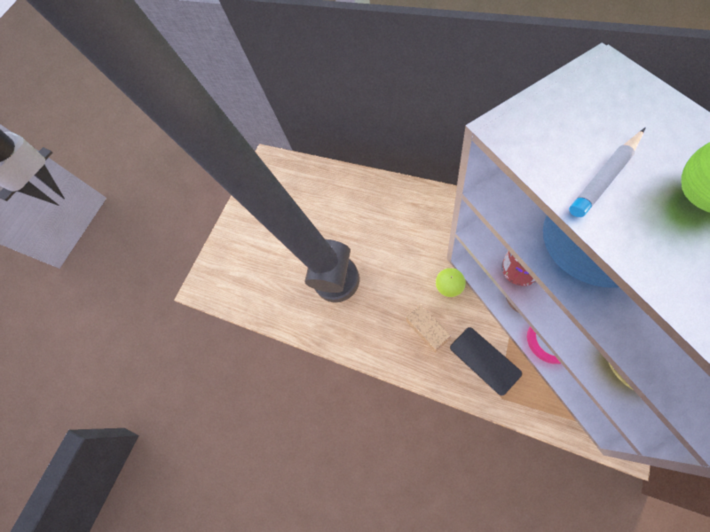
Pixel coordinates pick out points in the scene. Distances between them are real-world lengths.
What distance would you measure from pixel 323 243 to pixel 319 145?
2.178 ft

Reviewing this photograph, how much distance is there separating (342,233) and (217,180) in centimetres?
50.6

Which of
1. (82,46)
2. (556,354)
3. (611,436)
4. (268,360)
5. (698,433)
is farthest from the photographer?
(268,360)

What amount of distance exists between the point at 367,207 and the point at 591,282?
0.593 m

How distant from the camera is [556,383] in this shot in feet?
2.471

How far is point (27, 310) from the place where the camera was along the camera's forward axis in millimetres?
1961

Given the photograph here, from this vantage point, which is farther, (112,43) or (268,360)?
(268,360)

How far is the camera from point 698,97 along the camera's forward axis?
0.687 m

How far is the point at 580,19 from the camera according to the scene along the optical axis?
81.35 inches

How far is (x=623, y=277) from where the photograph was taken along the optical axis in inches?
15.27

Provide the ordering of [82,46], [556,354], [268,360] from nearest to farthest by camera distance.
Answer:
[82,46], [556,354], [268,360]

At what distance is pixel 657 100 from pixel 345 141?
0.869m

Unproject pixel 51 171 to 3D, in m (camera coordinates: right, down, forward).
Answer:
(-1.523, -0.474, 1.857)

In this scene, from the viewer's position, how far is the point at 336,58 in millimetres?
907

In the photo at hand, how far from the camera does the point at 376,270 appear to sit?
92.9cm

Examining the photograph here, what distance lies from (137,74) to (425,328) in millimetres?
661

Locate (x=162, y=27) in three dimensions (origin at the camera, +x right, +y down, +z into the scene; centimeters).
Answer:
(-66.1, -81.9, 127.4)

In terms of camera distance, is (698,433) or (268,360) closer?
(698,433)

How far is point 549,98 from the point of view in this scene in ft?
1.600

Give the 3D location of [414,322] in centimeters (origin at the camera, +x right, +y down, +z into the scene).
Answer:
(13.0, 12.4, 81.4)

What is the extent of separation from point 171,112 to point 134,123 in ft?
8.014

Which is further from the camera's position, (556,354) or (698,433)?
(556,354)

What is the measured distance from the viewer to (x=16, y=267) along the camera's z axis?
208.8cm
